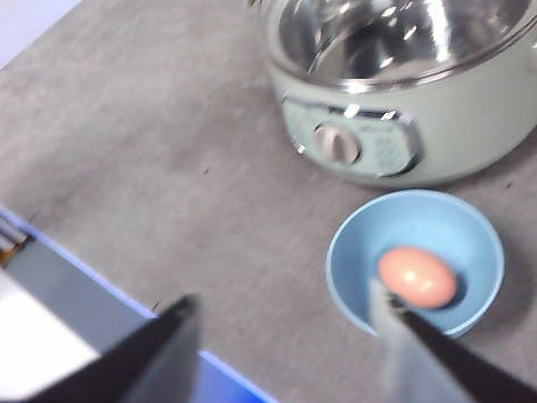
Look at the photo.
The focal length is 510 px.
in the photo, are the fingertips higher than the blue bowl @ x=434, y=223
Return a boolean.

False.

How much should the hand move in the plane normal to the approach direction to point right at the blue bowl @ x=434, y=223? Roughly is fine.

Right by 0.11 m / down by 0.09 m.

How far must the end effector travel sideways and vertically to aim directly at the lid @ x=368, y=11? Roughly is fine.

Right by 0.08 m / up by 0.07 m.

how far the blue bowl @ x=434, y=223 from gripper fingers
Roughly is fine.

Approximately 0.29 m.

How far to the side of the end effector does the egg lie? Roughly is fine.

Right by 0.09 m.

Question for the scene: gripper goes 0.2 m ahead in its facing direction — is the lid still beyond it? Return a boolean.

True

